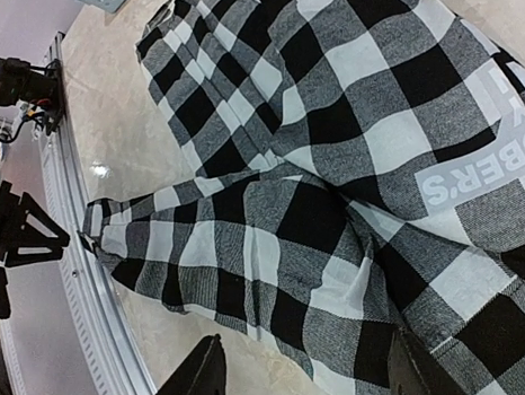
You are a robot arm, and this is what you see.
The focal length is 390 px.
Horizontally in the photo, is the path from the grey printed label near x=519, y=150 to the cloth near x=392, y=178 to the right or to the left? left
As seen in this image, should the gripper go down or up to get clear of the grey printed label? down
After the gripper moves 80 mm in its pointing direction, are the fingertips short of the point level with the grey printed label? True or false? true
